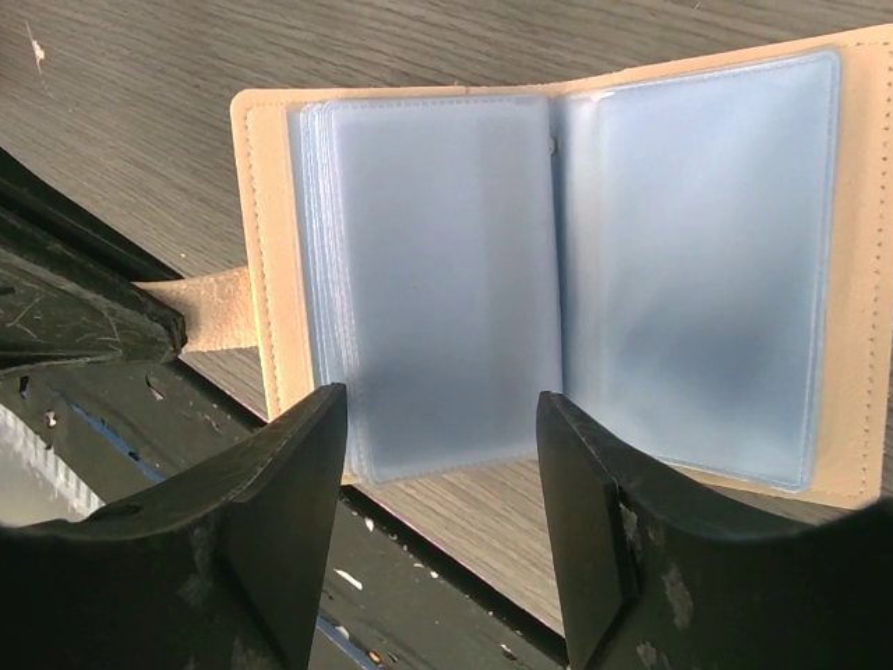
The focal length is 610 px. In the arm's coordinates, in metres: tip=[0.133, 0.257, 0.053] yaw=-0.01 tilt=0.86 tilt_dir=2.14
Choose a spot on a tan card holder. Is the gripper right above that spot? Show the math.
Tan card holder: pixel (242, 306)
Going straight down, the gripper lands at: (441, 403)
Error right in the image ≈ -0.041 m
Error up in the image ≈ 0.025 m
Image right, in the arm's axes = (cos(yaw), sin(yaw)) = (cos(-0.01), sin(-0.01)) = (1.000, -0.010)
Image up, in the arm's axes = (-sin(yaw), cos(yaw)) = (0.010, 1.000)
Move = error right * image right + error up * image up = -0.041 * (1.000, -0.010) + 0.025 * (0.010, 1.000) = (-0.041, 0.025) m
Target = tip + move = (0.133, 0.257) + (-0.041, 0.025) = (0.092, 0.282) m
Distance to move = sqrt((-0.041)^2 + 0.025^2) = 0.048 m
Lined up (within 0.02 m)? 0.048 >= 0.02, so no
